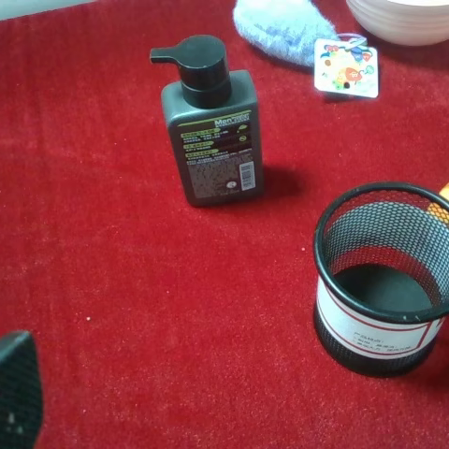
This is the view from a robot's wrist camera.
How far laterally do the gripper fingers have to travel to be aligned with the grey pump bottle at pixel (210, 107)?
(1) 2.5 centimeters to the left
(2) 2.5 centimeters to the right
1
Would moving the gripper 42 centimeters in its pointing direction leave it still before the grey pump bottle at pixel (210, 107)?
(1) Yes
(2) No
2
